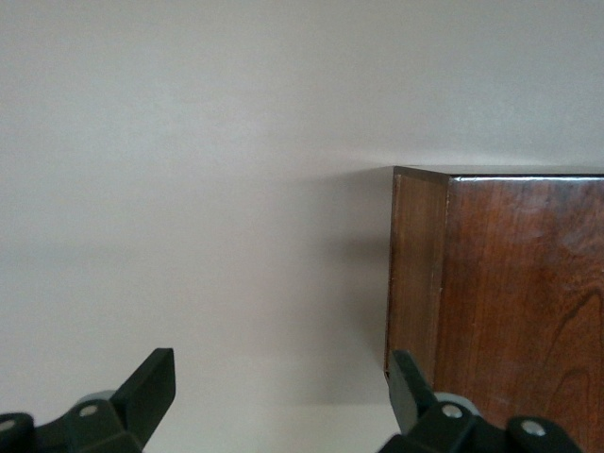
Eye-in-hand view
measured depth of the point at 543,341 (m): 0.377
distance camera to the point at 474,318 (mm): 370
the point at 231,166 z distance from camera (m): 0.543
